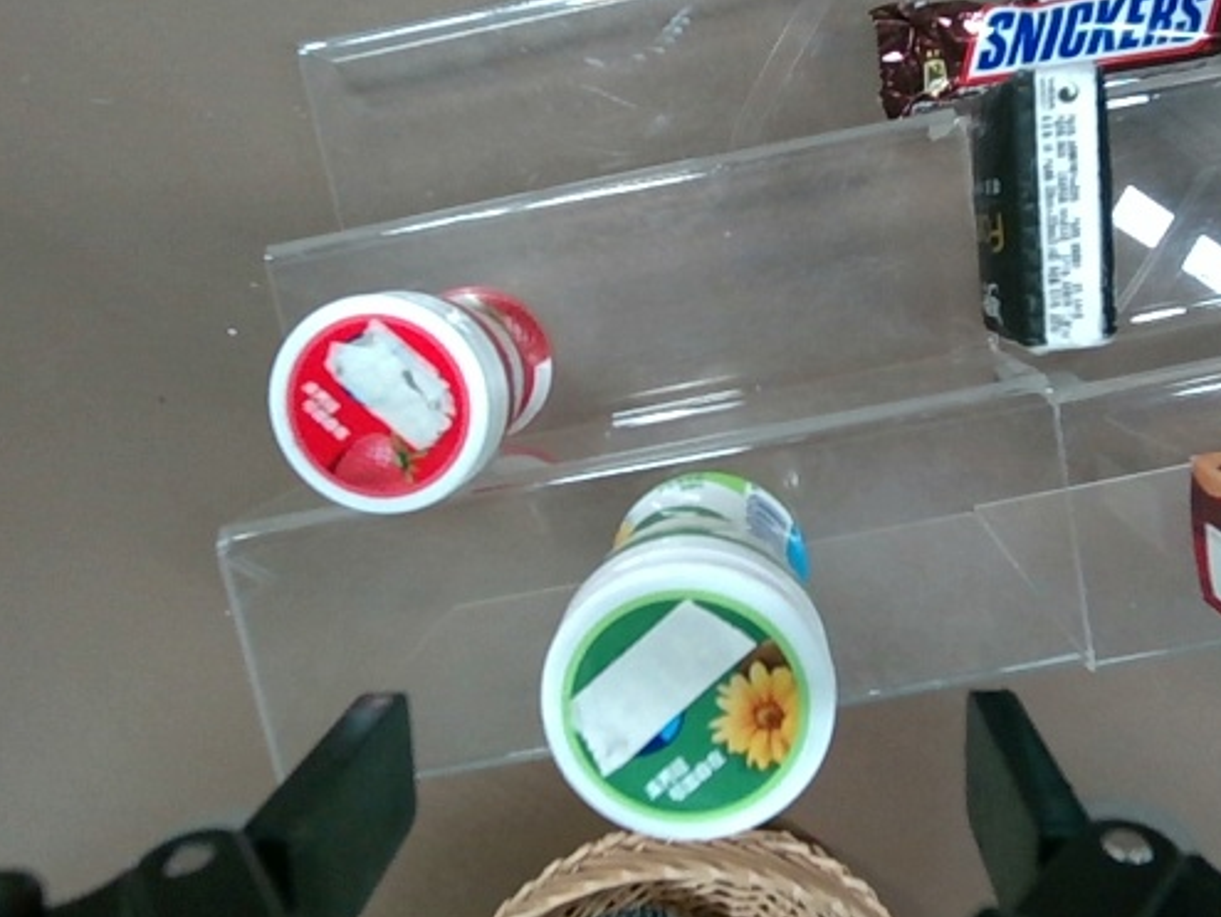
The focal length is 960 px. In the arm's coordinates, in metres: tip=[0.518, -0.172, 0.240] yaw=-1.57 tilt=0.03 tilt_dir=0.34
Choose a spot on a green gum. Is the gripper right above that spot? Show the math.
Green gum: pixel (688, 680)
Where the gripper would land: (700, 658)
Gap right in the picture ≈ -0.003 m
Gap up in the picture ≈ -0.005 m
Picture right, in the arm's axes = (cos(yaw), sin(yaw)) = (cos(-1.57), sin(-1.57)) = (0.001, -1.000)
Picture up, in the arm's axes = (-sin(yaw), cos(yaw)) = (1.000, 0.001)
Move = gap right · picture right + gap up · picture up = -0.003 · (0.001, -1.000) + (-0.005) · (1.000, 0.001) = (-0.005, 0.003) m
New position = tip + move = (0.518, -0.172) + (-0.005, 0.003) = (0.513, -0.169) m
Distance to move = √((-0.005)² + 0.003²) = 0.006 m
Lined up (within 0.02 m)? 0.006 < 0.02, so yes
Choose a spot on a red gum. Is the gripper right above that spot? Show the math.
Red gum: pixel (404, 394)
Where the gripper would land: (700, 658)
Gap right in the picture ≈ -0.075 m
Gap up in the picture ≈ 0.042 m
Picture right, in the arm's axes = (cos(yaw), sin(yaw)) = (cos(-1.57), sin(-1.57)) = (0.001, -1.000)
Picture up, in the arm's axes = (-sin(yaw), cos(yaw)) = (1.000, 0.001)
Move = gap right · picture right + gap up · picture up = -0.075 · (0.001, -1.000) + 0.042 · (1.000, 0.001) = (0.042, 0.075) m
New position = tip + move = (0.518, -0.172) + (0.042, 0.075) = (0.560, -0.097) m
Distance to move = √(0.042² + 0.075²) = 0.086 m
Lined up (within 0.02 m)? 0.086 ≥ 0.02, so no
